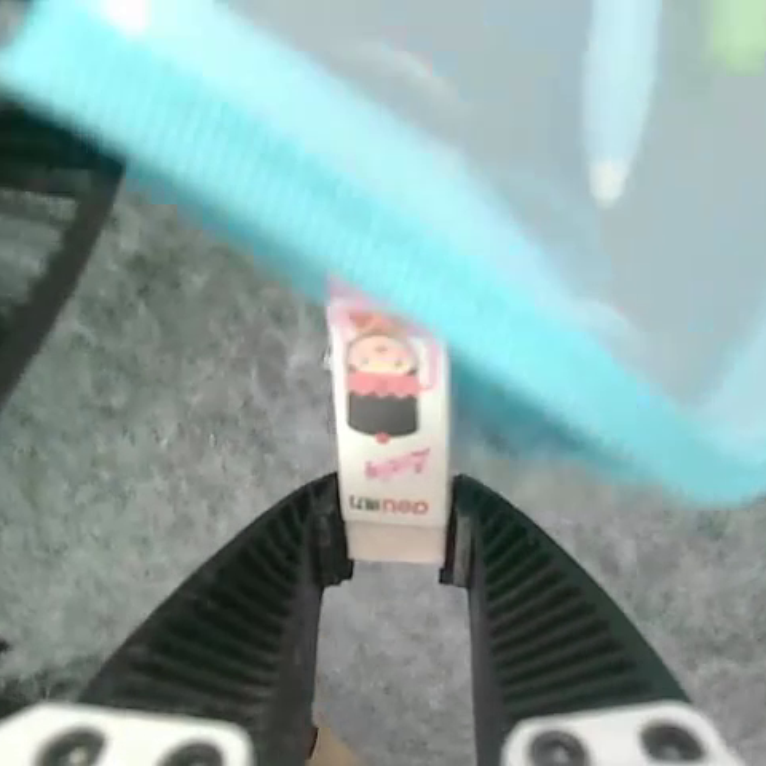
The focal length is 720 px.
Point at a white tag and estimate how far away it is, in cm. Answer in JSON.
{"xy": [388, 367], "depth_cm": 10.4}
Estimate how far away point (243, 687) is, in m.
0.083
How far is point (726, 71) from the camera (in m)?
0.170
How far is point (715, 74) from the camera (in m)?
0.170
